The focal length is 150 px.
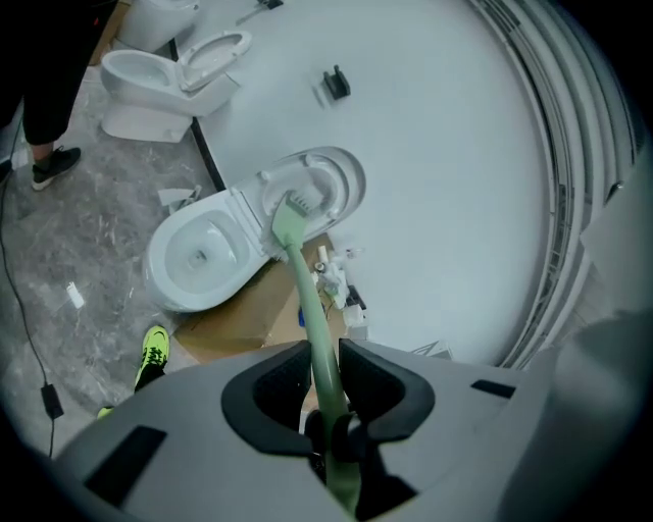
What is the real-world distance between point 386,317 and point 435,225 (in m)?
0.77

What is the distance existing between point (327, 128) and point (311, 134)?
0.10 metres

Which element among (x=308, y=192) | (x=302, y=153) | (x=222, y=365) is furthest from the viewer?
(x=308, y=192)

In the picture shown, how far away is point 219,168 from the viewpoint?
952 mm

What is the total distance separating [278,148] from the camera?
82.3cm

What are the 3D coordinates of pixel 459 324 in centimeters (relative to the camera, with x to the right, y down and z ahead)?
(118.2, 56.1, 105.8)

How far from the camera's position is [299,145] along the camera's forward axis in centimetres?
79.1

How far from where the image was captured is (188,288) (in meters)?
0.52

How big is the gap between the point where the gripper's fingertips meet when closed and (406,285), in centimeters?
106.1

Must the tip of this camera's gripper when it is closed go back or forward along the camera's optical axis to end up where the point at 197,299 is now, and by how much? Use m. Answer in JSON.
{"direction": "forward", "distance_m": 0.290}

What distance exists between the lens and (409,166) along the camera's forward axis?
713 mm

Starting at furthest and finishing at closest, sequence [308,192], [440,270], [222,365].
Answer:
[440,270]
[308,192]
[222,365]

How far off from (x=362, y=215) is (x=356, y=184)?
23.7 cm

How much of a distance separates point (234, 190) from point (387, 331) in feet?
4.83

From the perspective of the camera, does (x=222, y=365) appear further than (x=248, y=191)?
No

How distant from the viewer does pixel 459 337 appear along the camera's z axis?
3.659 feet

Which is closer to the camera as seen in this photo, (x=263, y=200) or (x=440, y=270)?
(x=263, y=200)

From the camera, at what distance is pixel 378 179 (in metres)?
0.78

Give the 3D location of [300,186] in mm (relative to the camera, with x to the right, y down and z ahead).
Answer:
(-122, -360, 685)

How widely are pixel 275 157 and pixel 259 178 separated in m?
0.38

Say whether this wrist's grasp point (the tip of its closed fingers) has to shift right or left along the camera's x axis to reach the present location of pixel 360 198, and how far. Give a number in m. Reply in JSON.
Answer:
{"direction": "right", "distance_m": 0.162}

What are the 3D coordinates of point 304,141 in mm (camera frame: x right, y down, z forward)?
(-128, -717, 775)

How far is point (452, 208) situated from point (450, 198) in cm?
6.3

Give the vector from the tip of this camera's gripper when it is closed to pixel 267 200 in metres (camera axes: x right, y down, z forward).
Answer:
(-0.281, -0.341, 0.560)

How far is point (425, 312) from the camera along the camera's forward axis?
106.9 centimetres

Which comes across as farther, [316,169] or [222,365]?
[316,169]

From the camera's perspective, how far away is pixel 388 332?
1.22m
